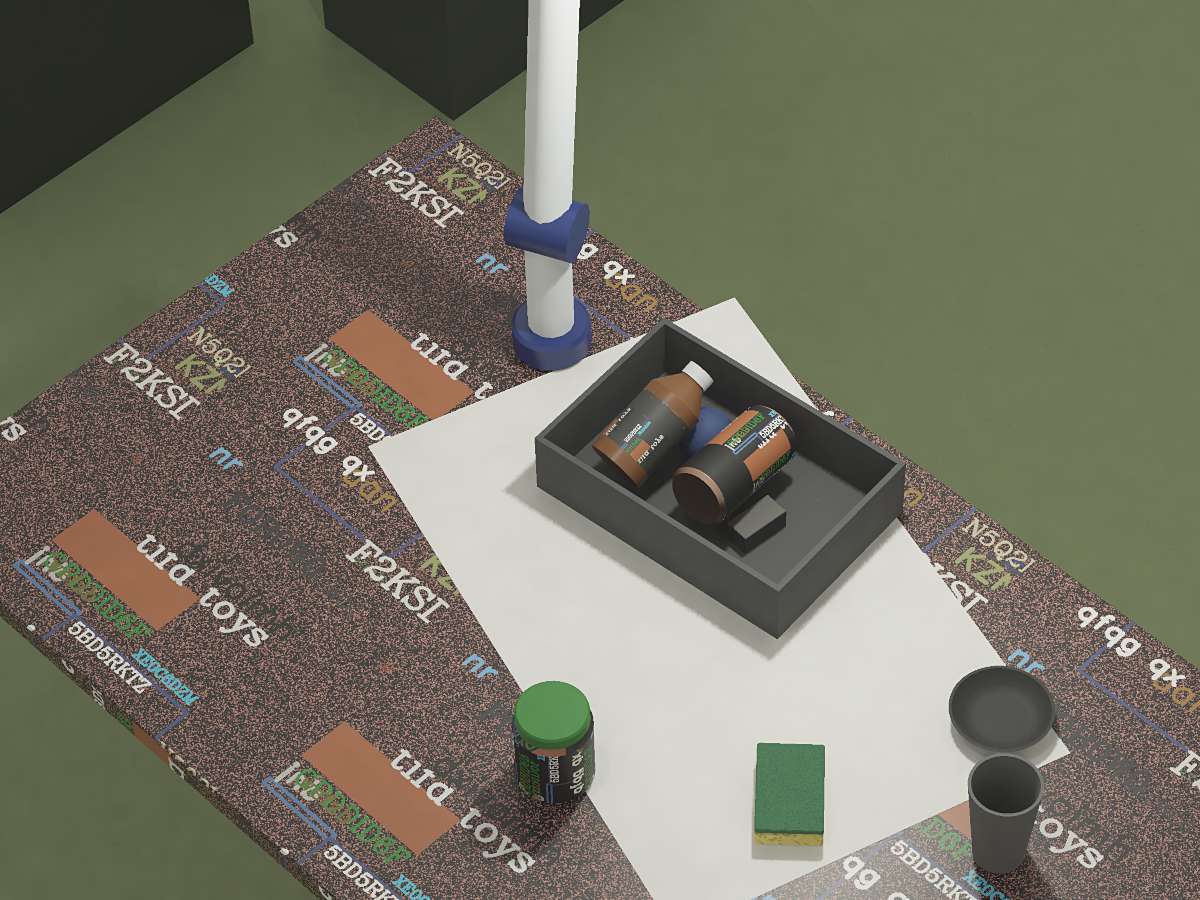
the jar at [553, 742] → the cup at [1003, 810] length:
0.4 meters
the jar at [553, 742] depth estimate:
3.4 meters
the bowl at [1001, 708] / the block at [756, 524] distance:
0.3 meters
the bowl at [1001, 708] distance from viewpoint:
3.5 meters
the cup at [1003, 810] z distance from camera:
3.4 meters
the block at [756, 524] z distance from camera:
3.6 meters
